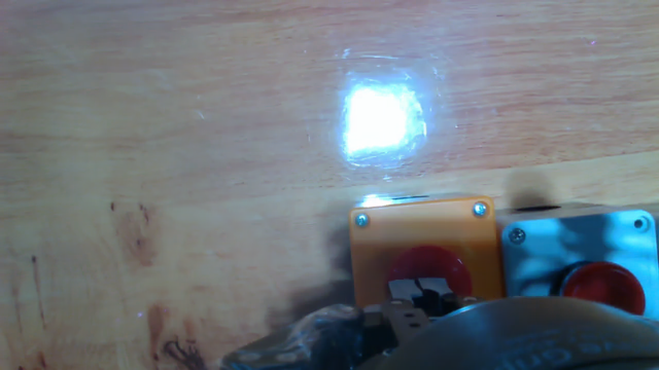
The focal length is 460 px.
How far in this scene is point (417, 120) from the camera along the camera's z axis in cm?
29.4

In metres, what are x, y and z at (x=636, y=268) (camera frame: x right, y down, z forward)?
(0.141, 0.038, 0.220)

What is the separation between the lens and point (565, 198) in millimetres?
290

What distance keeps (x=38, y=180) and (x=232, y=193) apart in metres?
0.130

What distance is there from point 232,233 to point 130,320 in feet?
0.294

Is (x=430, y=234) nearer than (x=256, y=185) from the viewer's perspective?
Yes

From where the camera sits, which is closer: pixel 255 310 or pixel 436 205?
pixel 436 205

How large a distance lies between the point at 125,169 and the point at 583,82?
295 mm

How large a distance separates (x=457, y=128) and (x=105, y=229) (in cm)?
23.8

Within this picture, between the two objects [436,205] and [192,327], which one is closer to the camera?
[436,205]

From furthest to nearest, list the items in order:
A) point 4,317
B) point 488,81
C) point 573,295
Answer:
point 4,317 > point 488,81 > point 573,295

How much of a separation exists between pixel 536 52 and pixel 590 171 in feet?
0.262

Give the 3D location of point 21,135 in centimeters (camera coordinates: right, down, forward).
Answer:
(-20.9, -3.5, 31.1)

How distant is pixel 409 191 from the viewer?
29.6 cm

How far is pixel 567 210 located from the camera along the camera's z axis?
24.9 centimetres

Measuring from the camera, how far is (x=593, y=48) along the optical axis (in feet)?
0.938

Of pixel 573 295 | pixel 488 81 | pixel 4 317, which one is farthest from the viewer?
pixel 4 317

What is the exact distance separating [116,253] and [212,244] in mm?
64

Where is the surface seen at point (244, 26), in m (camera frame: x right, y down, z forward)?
(-0.059, -0.104, 0.299)

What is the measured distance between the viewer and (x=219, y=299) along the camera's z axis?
1.001ft

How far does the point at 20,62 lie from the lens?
309 mm

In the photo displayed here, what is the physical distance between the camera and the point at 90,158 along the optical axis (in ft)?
1.010

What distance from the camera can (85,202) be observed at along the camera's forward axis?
309 millimetres
